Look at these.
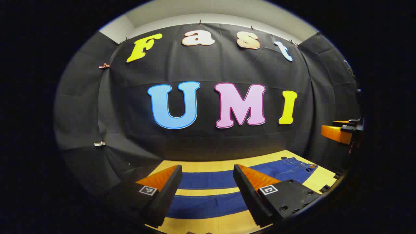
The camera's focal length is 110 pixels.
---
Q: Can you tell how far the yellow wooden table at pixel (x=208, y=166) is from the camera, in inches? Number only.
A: 27.2
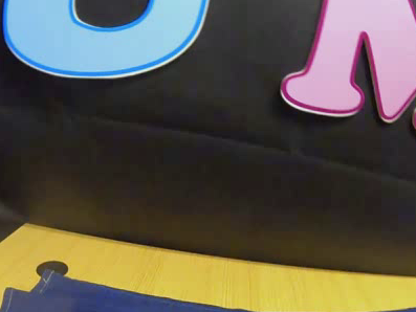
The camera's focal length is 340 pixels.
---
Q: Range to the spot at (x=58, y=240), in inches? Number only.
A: 23.3
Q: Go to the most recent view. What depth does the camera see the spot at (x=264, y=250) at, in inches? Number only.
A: 23.0
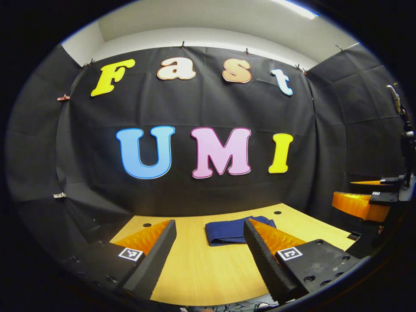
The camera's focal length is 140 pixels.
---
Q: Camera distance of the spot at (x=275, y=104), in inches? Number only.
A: 34.8
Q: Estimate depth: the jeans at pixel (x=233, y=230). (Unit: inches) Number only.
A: 25.5
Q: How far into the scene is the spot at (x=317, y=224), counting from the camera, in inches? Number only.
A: 20.8
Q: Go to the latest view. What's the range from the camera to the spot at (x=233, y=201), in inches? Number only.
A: 35.1
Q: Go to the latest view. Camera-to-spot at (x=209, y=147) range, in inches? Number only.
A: 31.0
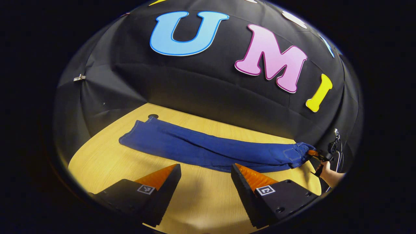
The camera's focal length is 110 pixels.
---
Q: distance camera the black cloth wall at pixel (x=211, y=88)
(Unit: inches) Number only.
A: 17.8
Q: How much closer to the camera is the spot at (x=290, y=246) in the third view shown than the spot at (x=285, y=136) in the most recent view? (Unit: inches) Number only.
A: 22.1
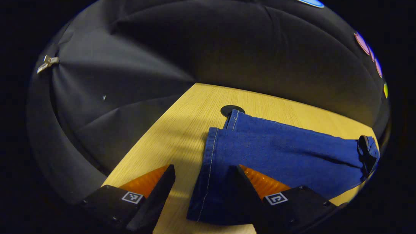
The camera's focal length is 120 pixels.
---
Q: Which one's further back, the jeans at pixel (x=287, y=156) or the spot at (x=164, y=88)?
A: spot at (x=164, y=88)
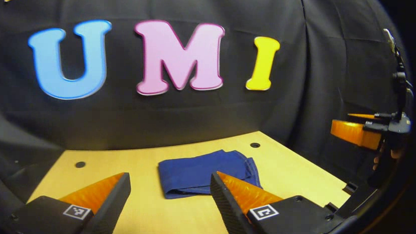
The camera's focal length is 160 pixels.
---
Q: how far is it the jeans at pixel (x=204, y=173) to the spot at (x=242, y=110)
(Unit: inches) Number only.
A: 15.8
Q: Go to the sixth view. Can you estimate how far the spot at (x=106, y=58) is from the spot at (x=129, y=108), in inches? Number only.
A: 9.0
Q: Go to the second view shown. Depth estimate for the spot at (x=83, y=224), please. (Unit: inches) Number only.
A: 23.1
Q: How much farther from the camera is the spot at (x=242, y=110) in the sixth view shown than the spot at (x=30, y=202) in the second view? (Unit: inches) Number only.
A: 9.9
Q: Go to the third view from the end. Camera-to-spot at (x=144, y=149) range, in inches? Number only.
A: 11.8
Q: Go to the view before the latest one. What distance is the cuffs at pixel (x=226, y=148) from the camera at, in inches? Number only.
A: 7.5
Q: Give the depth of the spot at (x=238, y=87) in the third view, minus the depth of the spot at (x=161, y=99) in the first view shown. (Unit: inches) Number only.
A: 10.5
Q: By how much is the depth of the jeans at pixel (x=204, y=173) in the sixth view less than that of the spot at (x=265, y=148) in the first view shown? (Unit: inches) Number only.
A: 3.7
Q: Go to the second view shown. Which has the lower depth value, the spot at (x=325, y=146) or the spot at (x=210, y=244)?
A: spot at (x=325, y=146)
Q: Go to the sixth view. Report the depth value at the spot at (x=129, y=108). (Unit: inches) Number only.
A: 22.4
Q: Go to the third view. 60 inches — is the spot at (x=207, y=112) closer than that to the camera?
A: Yes.
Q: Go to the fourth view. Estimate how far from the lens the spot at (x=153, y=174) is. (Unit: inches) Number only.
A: 4.0
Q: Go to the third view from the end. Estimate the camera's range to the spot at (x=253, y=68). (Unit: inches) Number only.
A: 14.3
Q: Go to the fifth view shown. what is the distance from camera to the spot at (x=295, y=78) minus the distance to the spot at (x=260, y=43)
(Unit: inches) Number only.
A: 1.8
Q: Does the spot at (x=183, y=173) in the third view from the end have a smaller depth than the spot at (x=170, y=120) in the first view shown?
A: Yes.
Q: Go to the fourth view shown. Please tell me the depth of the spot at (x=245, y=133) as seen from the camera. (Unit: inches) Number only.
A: 22.9
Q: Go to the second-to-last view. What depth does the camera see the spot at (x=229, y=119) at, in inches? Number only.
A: 9.7
